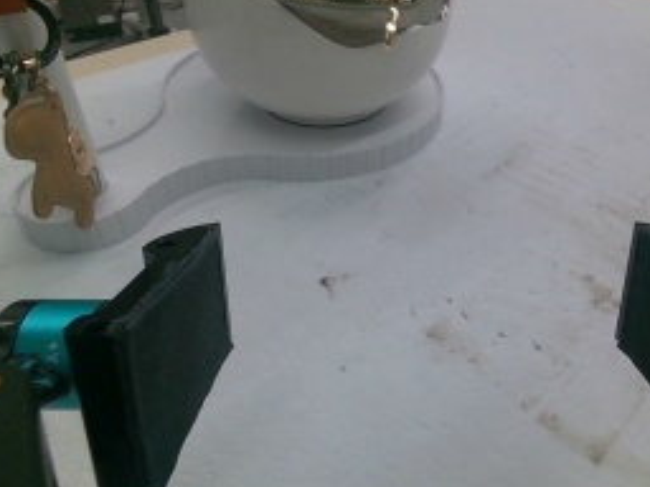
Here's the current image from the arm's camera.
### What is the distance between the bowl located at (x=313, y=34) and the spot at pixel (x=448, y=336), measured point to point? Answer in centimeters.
13.9 cm

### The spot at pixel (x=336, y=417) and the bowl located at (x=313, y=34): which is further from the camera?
the bowl located at (x=313, y=34)

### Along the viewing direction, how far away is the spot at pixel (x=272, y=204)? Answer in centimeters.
27.0 cm

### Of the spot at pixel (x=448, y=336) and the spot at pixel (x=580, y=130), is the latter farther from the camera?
yes

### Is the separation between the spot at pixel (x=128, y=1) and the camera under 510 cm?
yes

